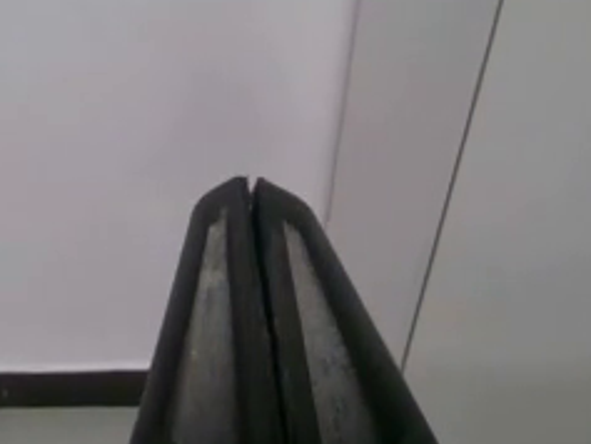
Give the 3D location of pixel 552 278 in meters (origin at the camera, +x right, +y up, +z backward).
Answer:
(0.204, -0.046, -0.693)

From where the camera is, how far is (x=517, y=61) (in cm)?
54.2

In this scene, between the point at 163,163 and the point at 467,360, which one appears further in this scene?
the point at 163,163

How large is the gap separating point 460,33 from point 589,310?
0.29 m

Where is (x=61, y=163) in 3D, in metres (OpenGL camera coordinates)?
(-0.276, 0.069, -0.935)

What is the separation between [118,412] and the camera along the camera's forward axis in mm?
1225

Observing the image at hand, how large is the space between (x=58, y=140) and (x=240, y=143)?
21.0 cm

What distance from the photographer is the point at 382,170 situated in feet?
2.53

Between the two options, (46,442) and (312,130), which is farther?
(46,442)

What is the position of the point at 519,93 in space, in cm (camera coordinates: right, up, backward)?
(14.4, 8.4, -56.1)

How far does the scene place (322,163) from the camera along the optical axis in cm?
98.7

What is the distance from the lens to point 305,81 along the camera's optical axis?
909 mm

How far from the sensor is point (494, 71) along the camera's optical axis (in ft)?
1.78

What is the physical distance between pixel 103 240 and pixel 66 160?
134 mm

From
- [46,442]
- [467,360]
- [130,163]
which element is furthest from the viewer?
[46,442]

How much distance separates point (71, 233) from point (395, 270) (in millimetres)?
454

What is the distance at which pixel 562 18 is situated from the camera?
52.8cm

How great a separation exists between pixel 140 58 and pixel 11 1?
0.476 feet

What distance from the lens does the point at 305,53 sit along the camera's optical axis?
0.89 metres

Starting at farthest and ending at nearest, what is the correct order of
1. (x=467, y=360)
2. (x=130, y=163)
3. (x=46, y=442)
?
(x=46, y=442), (x=130, y=163), (x=467, y=360)

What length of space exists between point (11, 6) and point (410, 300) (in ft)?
1.59

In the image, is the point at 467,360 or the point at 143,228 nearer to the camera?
the point at 467,360

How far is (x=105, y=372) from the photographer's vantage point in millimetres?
1181
